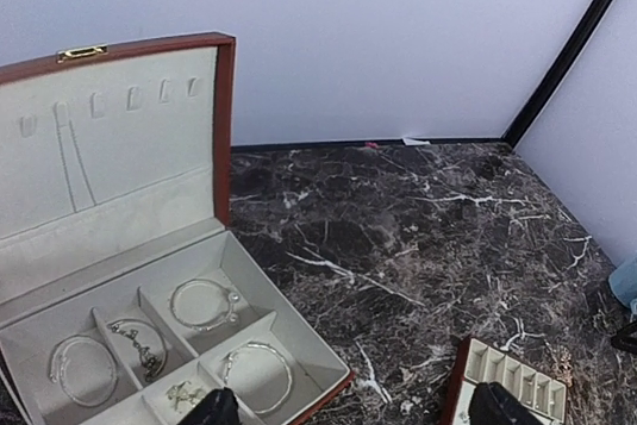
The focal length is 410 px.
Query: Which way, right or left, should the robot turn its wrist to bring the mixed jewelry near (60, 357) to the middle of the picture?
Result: left
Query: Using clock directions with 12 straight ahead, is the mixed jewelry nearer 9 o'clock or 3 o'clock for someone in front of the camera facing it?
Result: 3 o'clock
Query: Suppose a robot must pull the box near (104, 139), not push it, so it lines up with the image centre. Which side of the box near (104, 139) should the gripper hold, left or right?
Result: right
